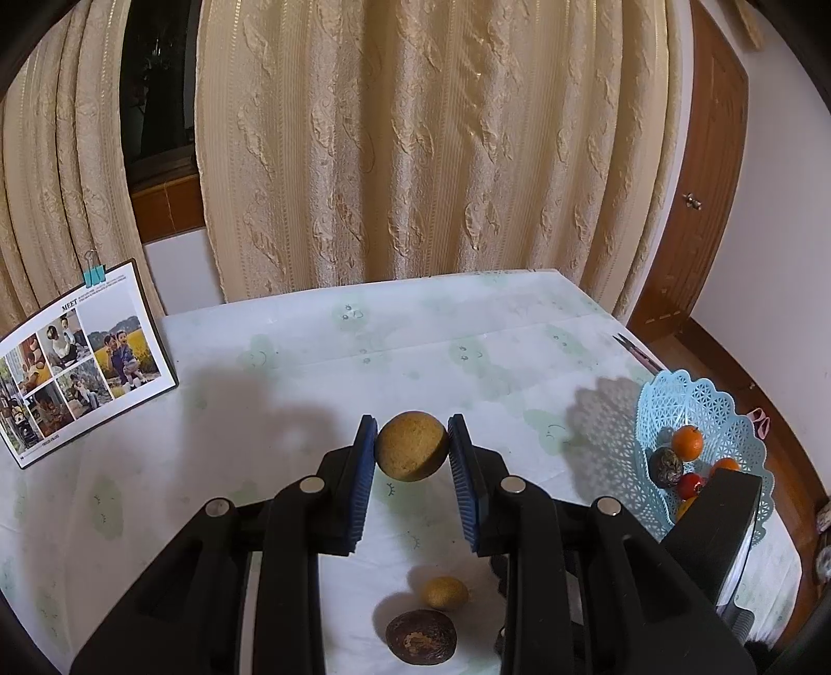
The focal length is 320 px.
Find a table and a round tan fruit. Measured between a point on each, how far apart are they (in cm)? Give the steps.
Table: at (312, 338), depth ≈ 34.9 cm
Round tan fruit: at (412, 445), depth ≈ 10.6 cm
Gap in the image plane ≈ 12.0 cm
Depth gap = 34.9 − 10.6 = 24.3 cm
Total distance = √(gap in the image plane² + depth gap²) = √(12.0² + 24.3²) = 27.1 cm
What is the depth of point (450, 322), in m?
0.39
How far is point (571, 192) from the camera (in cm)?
67.4
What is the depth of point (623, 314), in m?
0.92
